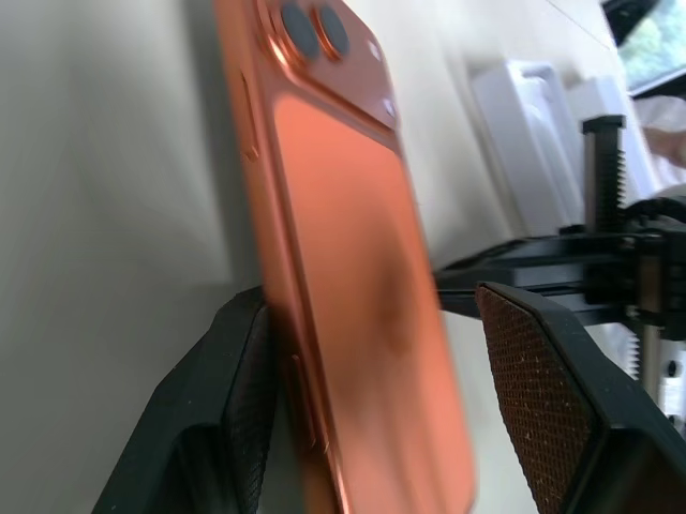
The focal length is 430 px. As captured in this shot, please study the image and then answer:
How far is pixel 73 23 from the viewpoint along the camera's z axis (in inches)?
3.27

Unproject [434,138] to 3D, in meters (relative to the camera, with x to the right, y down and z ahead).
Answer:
(0.038, -0.051, 0.179)

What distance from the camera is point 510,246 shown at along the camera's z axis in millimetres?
151

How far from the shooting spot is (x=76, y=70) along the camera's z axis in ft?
0.268

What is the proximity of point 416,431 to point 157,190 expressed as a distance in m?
0.086

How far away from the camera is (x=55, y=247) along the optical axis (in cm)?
7.3

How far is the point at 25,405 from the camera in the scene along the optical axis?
65 mm

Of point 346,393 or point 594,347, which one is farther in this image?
point 346,393

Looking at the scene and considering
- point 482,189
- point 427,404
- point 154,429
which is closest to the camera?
point 154,429

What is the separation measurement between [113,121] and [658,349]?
17.3cm

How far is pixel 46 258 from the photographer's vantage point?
0.234ft

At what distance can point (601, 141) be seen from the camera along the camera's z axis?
164 mm

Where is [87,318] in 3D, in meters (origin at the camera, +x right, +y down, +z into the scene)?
(-0.044, 0.010, 0.073)

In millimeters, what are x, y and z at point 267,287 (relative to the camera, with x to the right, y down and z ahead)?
(-16, 6, 88)

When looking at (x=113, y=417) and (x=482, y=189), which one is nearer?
(x=113, y=417)

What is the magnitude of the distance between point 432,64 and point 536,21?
211 mm

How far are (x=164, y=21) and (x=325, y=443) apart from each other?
9.9 cm

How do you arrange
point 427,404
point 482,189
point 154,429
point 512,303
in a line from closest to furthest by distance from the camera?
point 154,429
point 512,303
point 427,404
point 482,189

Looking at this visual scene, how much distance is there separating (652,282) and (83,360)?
0.161m

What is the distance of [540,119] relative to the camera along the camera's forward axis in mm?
259

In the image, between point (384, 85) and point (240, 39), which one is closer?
point (240, 39)

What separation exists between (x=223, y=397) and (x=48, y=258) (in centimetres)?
3.9

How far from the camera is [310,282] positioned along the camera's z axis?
3.51 inches
